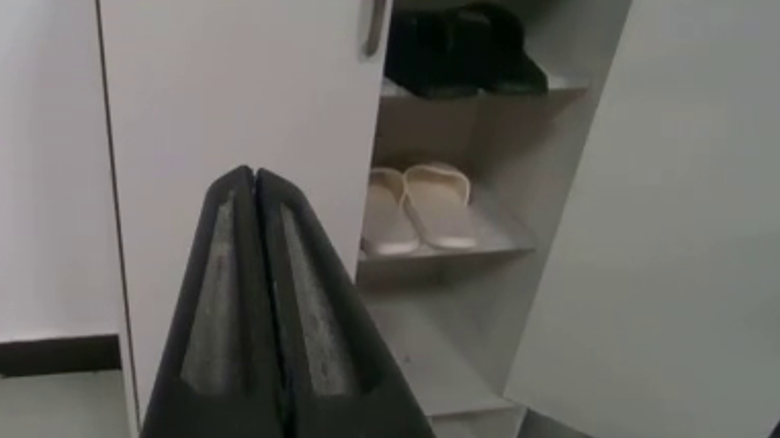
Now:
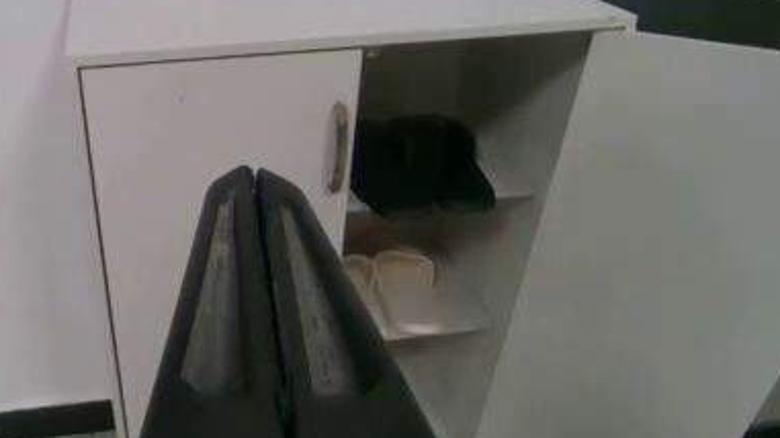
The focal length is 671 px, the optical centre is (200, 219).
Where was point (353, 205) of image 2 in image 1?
[387, 88]
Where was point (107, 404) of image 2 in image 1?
[114, 339]
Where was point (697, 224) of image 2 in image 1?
out of view
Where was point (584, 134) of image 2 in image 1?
[652, 2]
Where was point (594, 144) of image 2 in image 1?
[663, 13]
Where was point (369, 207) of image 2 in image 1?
[406, 90]
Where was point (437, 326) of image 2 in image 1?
[473, 241]
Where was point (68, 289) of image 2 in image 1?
[76, 206]
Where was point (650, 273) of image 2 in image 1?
[722, 163]
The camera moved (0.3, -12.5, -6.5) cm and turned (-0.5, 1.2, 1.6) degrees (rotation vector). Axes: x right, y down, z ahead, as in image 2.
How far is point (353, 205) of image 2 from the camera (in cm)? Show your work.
Match in image 1: (387, 88)
Lens distortion: small
Corrected for the turn = (387, 88) rotated by (0.5, -1.2, -1.6) degrees = (368, 78)
Disparity in y = 78 - 205 = -127 px
Pixels from centre = 78 - 219 = -141 px
Depth = (focal length · move down - pixels from centre · move ahead) / disparity = (671 · (-12.5) - (-141) · (-6.5)) / (-127) = (-8387.5 - 916.5) / (-127) = -9304 / (-127) = 73.3 cm
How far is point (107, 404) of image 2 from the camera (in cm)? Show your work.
Match in image 1: (114, 339)
Lens distortion: small
Corrected for the turn = (114, 339) rotated by (0.5, -1.2, -1.6) degrees = (103, 336)
Disparity in y = 336 - 404 = -68 px
Pixels from centre = 336 - 219 = 117 px
Depth = (focal length · move down - pixels from centre · move ahead) / disparity = (671 · (-12.5) - 117 · (-6.5)) / (-68) = (-8387.5 - (-760.5)) / (-68) = -7627 / (-68) = 112.2 cm
